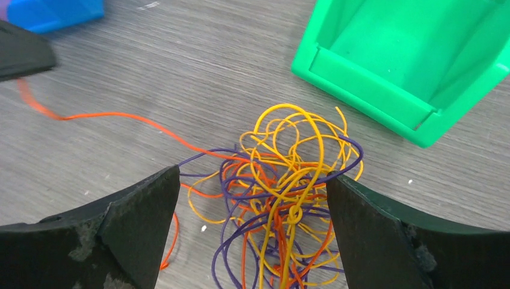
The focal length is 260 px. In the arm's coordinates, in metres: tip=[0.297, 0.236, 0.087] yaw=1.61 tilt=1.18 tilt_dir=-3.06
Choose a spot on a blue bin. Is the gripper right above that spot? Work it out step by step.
Blue bin: pixel (43, 16)
Spot straight below the gripper: (261, 189)
Error right in the picture ≈ -0.205 m
Error up in the picture ≈ 0.161 m
Picture right, in the arm's axes = (cos(yaw), sin(yaw)) = (cos(1.61), sin(1.61)) = (-0.039, 0.999)
Picture up, in the arm's axes = (-sin(yaw), cos(yaw)) = (-0.999, -0.039)
Move = error right × picture right + error up × picture up = -0.205 × (-0.039, 0.999) + 0.161 × (-0.999, -0.039) = (-0.153, -0.211) m
Target = tip + move = (0.297, 0.236) + (-0.153, -0.211) = (0.144, 0.025) m
Distance to move = √((-0.153)² + (-0.211)²) = 0.261 m
Lined up (within 0.02 m)? 0.261 ≥ 0.02, so no
